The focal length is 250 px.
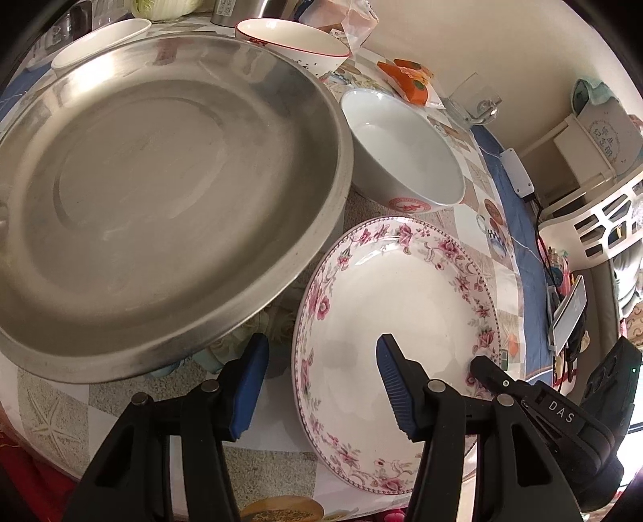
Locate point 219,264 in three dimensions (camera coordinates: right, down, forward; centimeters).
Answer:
(-4.3, -0.5, 9.8)

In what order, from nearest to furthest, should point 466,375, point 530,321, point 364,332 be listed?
point 364,332 → point 466,375 → point 530,321

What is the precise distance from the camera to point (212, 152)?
0.377 ft

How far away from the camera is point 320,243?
3.33 inches

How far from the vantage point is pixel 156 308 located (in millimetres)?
81

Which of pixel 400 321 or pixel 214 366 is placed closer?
pixel 214 366

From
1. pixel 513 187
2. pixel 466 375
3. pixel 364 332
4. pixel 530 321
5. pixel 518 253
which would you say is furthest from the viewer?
pixel 513 187

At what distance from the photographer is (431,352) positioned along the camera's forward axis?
0.509 feet

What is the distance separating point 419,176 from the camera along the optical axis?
18.4 cm

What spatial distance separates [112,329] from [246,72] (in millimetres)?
180

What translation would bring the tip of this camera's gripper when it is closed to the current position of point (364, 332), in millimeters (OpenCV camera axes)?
(25, -2, 8)

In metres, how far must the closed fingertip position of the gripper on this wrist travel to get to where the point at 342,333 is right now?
0.01

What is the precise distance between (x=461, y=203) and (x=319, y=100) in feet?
0.69

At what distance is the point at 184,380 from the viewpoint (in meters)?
0.10

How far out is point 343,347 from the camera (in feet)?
0.43

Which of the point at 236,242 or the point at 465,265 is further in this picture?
the point at 465,265

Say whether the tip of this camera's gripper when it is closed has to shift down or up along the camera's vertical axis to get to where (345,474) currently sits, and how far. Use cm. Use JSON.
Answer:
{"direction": "down", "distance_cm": 5.7}

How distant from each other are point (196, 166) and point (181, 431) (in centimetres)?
12.0

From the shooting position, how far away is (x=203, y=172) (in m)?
0.11

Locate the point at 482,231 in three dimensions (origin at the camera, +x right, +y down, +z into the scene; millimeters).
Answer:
(200, -54, 253)

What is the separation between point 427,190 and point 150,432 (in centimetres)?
21.8

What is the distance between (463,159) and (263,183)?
33.5cm

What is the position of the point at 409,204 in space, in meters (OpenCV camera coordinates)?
(0.054, -0.044, 0.139)

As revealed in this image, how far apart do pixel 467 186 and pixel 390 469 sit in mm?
325

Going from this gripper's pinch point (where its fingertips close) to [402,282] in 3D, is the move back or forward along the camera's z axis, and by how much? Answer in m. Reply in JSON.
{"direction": "forward", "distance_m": 0.032}

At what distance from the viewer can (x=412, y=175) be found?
18.6 centimetres

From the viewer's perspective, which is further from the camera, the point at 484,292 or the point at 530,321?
the point at 530,321
